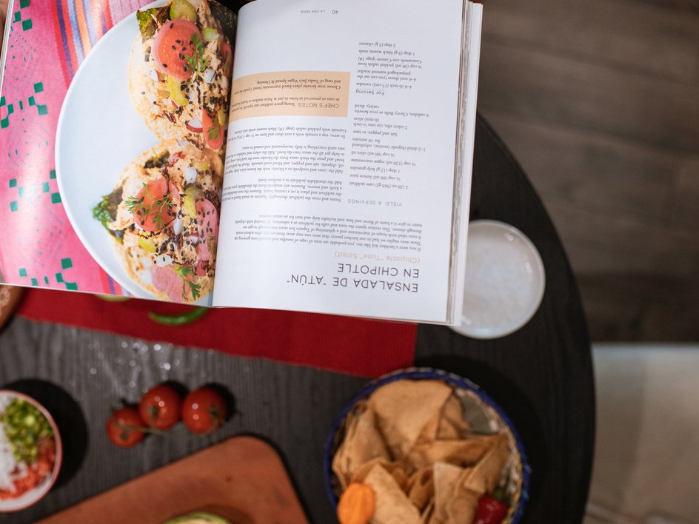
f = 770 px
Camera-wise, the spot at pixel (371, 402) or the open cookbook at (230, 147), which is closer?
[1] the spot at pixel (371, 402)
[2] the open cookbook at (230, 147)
2
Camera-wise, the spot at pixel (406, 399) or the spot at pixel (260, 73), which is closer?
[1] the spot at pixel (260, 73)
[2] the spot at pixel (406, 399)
1
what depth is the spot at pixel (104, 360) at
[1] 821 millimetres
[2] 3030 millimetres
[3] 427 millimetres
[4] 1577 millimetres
1
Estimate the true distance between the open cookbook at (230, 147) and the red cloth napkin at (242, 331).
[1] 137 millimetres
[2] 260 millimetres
2
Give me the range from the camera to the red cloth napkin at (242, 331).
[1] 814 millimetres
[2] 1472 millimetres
1
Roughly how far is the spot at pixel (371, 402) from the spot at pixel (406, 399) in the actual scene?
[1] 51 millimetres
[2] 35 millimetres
2
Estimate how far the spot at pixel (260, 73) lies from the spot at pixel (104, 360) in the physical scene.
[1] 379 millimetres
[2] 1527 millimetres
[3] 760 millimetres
1
